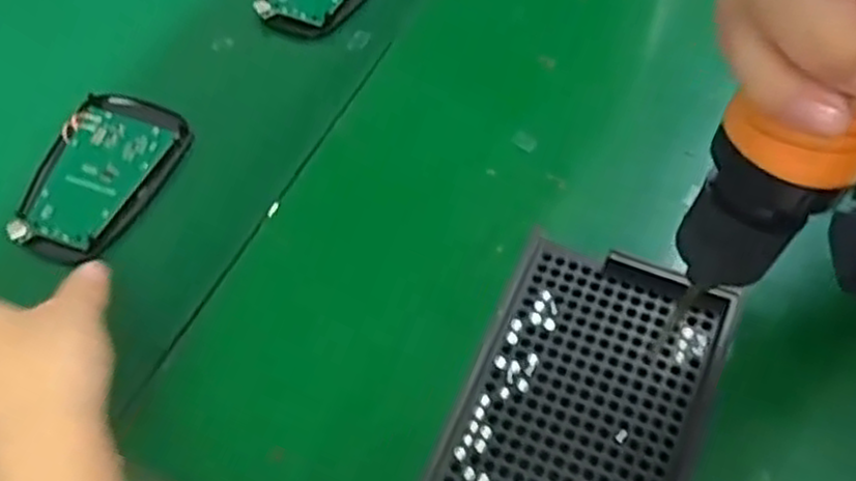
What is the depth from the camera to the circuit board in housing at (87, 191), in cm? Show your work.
Edge pixels: (149, 102), (54, 262)
Physical size across the line of sight ≈ 9.5 cm
Size in pixels = √((149 − 54)² + (262 − 102)²) = 186 px
Focal length ≈ 740 px
Depth = focal length × physical size / size in pixels = 740 × 9.5 / 186 = 37.8 cm
